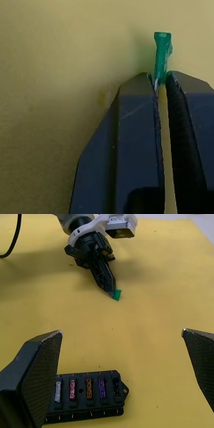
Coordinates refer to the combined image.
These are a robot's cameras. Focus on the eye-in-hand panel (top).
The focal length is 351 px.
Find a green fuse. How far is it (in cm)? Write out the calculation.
Pixel: (160, 48)
Opposite edges: (161, 83), (163, 32)
Span in pixels = sqrt((163 - 161)^2 + (83 - 32)^2) = 51 px
Real span: about 1.5 cm
Depth = focal length * real span / span in pixels = 351 * 1.5 / 51 = 10.3 cm
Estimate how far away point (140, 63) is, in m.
0.107
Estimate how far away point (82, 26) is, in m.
0.098
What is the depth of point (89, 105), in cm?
8.8
